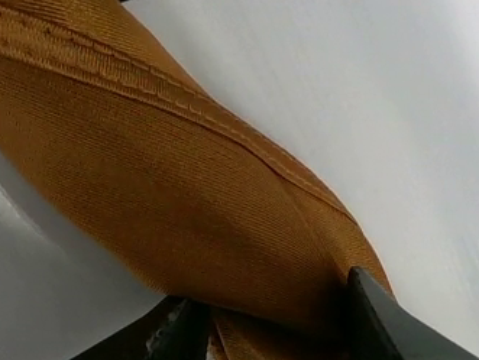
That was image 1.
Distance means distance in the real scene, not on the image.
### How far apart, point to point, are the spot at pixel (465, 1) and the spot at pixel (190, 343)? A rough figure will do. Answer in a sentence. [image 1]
Measured in 3D, the distance from the spot at pixel (465, 1) to the spot at pixel (190, 343) is 17 cm.

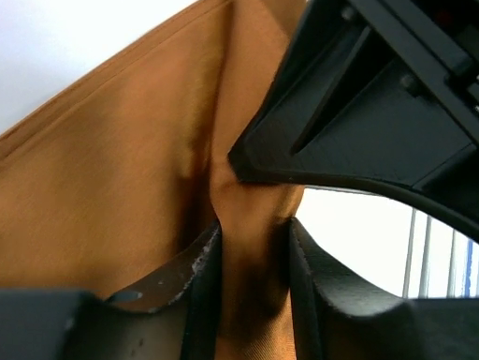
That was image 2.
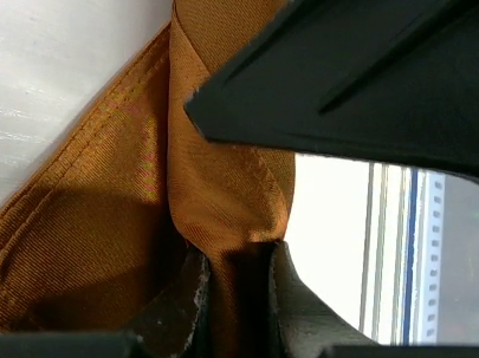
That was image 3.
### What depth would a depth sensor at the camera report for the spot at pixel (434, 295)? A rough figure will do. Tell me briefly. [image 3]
The depth of the spot at pixel (434, 295) is 35 cm.

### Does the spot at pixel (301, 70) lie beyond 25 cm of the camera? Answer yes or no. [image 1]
No

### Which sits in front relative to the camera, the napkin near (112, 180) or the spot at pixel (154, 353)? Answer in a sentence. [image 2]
Comparing the napkin near (112, 180) with the spot at pixel (154, 353), the nearer to the camera is the spot at pixel (154, 353).

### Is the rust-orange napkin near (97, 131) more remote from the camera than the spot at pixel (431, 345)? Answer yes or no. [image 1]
Yes

